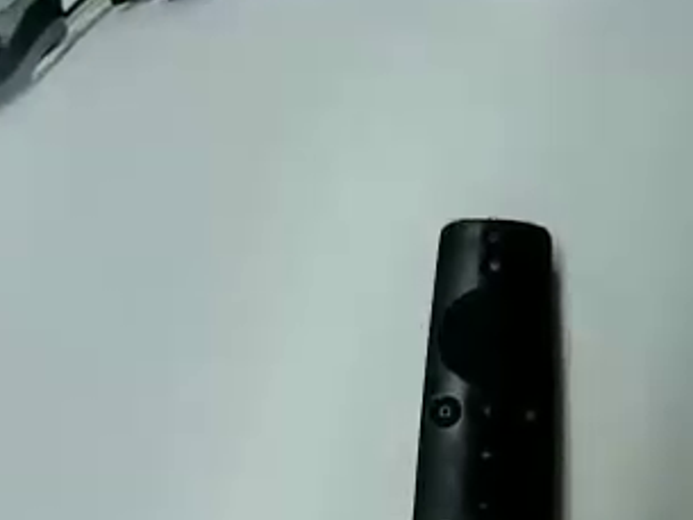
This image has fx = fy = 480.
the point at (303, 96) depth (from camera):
0.243 metres
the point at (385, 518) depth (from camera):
0.127 metres
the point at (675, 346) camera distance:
0.128 metres
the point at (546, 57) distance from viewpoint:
0.220 metres
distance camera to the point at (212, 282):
0.192 metres
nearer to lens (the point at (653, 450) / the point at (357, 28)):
The point at (653, 450)
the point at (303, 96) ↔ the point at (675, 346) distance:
0.207 metres
